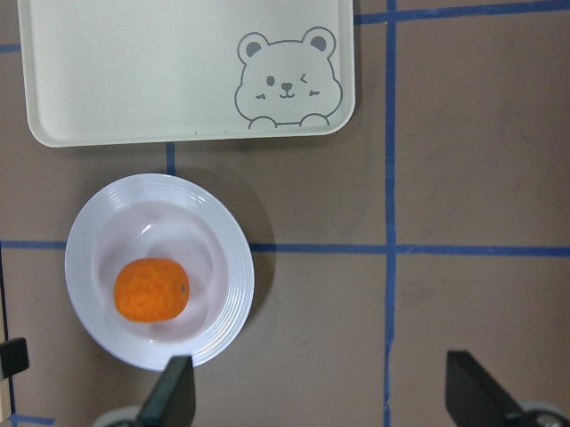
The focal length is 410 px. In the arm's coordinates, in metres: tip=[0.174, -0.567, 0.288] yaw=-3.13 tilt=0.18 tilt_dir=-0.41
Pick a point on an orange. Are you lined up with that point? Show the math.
Orange: at (151, 285)
Spot straight below the gripper: (345, 259)
Error right in the image ≈ -0.192 m
Error up in the image ≈ -0.018 m
Image right, in the arm's axes = (cos(yaw), sin(yaw)) = (cos(-3.13), sin(-3.13)) = (-1.000, -0.012)
Image up, in the arm's axes = (-sin(yaw), cos(yaw)) = (0.012, -1.000)
Move = error right * image right + error up * image up = -0.192 * (-1.000, -0.012) + (-0.018) * (0.012, -1.000) = (0.192, 0.020) m
Goal = tip + move = (0.174, -0.567) + (0.192, 0.020) = (0.366, -0.547) m
Distance to move = sqrt(0.192^2 + 0.020^2) = 0.193 m
Lined up (within 0.02 m)? 0.193 >= 0.02, so no
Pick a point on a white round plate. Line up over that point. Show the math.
White round plate: at (147, 215)
Spot straight below the gripper: (345, 259)
Error right in the image ≈ -0.219 m
Error up in the image ≈ 0.052 m
Image right, in the arm's axes = (cos(yaw), sin(yaw)) = (cos(-3.13), sin(-3.13)) = (-1.000, -0.012)
Image up, in the arm's axes = (-sin(yaw), cos(yaw)) = (0.012, -1.000)
Move = error right * image right + error up * image up = -0.219 * (-1.000, -0.012) + 0.052 * (0.012, -1.000) = (0.220, -0.049) m
Goal = tip + move = (0.174, -0.567) + (0.220, -0.049) = (0.394, -0.616) m
Distance to move = sqrt(0.220^2 + (-0.049)^2) = 0.225 m
Lined up before the move (within 0.02 m)? 0.225 >= 0.02, so no
